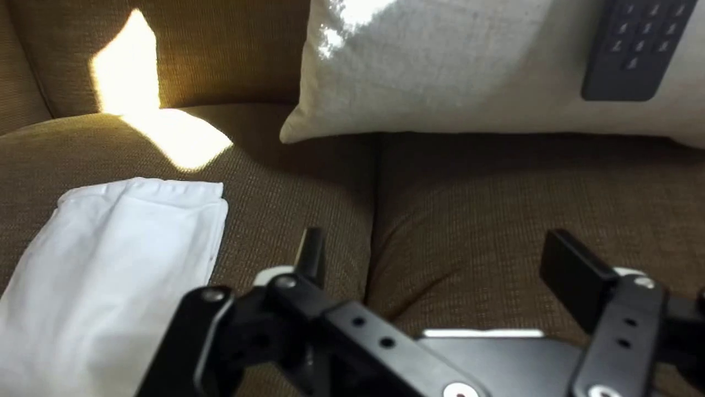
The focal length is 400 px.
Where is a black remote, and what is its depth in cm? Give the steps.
Pixel: (633, 52)
Edges: (597, 31), (669, 62)
Size in the image = √((669 − 597)² + (62 − 31)²) = 78 px
Physical size ≈ 4.7 cm
Distance = focal length × physical size ÷ size in the image = 400 × 4.7 ÷ 78 = 24.1 cm
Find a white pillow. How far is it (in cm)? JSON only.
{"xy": [467, 66], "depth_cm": 26.9}
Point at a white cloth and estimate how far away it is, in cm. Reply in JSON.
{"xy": [118, 275], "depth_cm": 32.6}
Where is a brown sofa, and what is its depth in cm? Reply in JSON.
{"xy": [467, 204], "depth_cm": 40.2}
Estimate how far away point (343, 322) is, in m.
0.090
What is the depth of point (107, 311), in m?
0.314
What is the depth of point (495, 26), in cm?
24.9
